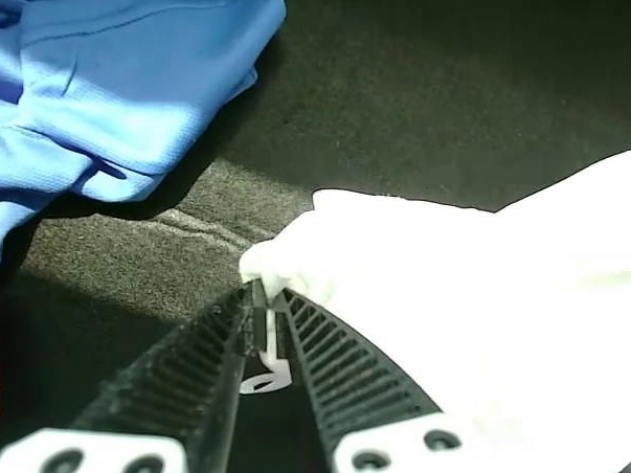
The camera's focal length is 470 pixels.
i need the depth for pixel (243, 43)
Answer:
It's about 213 mm away.
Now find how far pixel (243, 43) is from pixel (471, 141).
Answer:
About 116 mm apart.
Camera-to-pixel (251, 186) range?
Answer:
The camera is 222 mm from pixel (251, 186).
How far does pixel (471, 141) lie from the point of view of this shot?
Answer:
Close to 230 mm.
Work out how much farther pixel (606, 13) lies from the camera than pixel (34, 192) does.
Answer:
The gap is 33 mm.
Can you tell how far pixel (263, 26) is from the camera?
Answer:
About 215 mm from the camera.
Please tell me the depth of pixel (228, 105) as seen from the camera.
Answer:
Roughly 225 mm.
